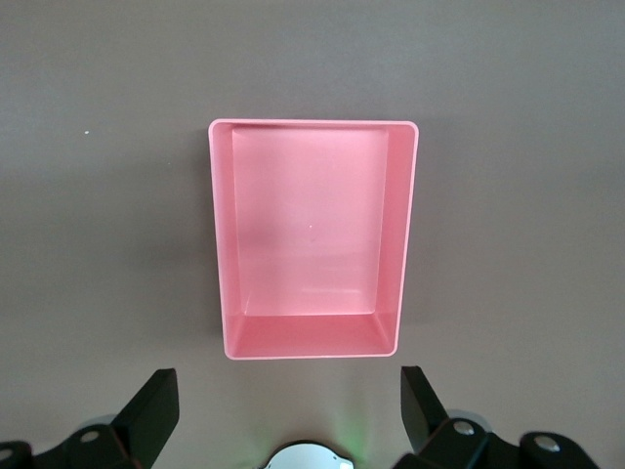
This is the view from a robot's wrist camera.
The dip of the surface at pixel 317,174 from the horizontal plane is 1°.
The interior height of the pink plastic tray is 9.2 centimeters.
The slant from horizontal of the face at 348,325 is 87°.
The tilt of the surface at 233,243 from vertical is 7°.
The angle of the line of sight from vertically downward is 19°.
